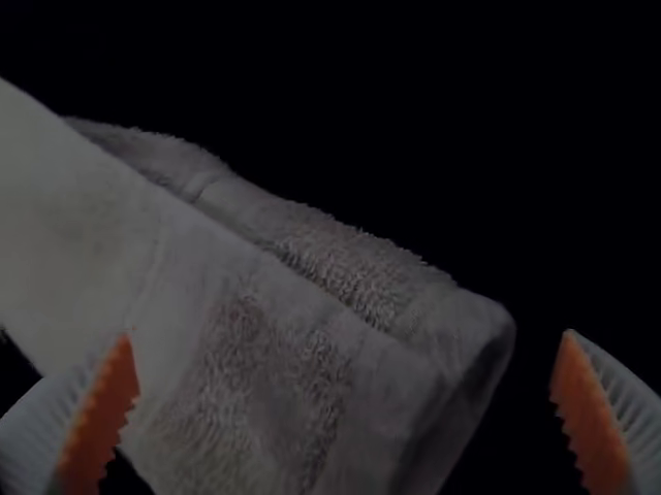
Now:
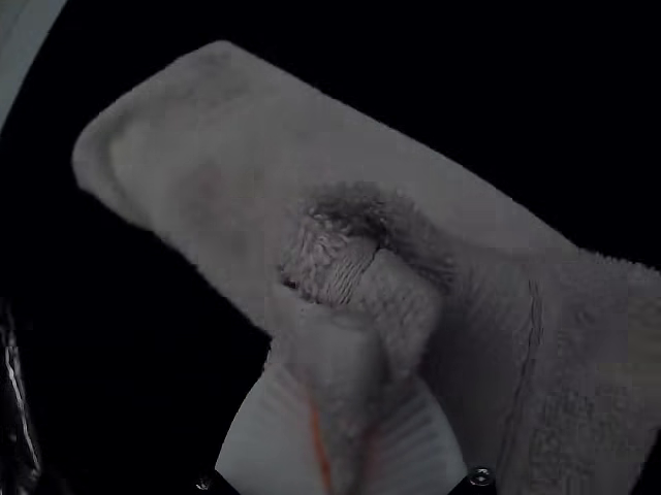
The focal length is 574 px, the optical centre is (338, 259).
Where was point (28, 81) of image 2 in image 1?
out of view
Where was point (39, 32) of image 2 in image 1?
out of view
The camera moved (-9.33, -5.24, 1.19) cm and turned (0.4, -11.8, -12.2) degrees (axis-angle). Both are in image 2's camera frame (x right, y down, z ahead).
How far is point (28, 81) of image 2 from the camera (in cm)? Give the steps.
Match in image 1: out of view, so can't triangulate
Depth ~ 49.2 cm
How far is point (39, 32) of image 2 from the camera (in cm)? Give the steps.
Match in image 1: out of view, so can't triangulate
Depth ~ 50.8 cm
